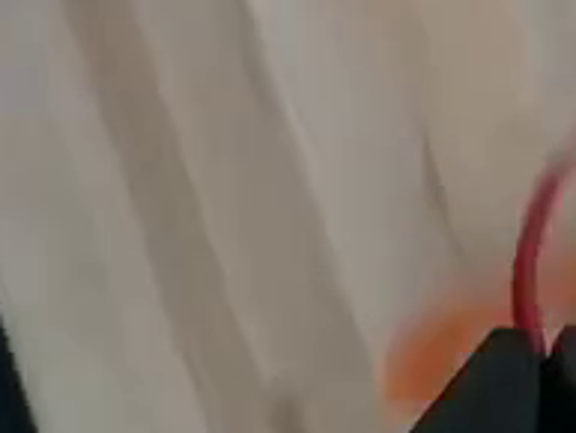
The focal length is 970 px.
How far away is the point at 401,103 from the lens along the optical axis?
1.149 ft

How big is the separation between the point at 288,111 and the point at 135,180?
69 mm

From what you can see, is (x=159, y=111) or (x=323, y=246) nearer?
(x=323, y=246)

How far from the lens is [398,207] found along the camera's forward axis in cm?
35.2

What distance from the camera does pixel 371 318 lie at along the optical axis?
358 millimetres

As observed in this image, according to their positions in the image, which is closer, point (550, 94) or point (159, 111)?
point (550, 94)

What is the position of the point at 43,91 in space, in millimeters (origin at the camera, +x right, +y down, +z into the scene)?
(-95, -50, 410)

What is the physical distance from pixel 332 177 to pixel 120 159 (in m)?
0.088

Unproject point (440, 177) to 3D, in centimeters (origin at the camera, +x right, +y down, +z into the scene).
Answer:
(5.5, -1.4, 34.5)

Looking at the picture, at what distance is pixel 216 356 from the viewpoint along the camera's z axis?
1.259 ft

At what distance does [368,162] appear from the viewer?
0.356 metres

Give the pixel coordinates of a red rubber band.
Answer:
(526, 264)

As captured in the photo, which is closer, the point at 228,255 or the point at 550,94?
the point at 550,94

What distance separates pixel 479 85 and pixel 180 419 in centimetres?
17.4

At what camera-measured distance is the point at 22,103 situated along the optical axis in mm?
414

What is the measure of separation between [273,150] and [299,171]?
0.52 inches

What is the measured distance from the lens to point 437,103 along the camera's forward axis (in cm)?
34.5

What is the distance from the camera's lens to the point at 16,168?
41.6 centimetres
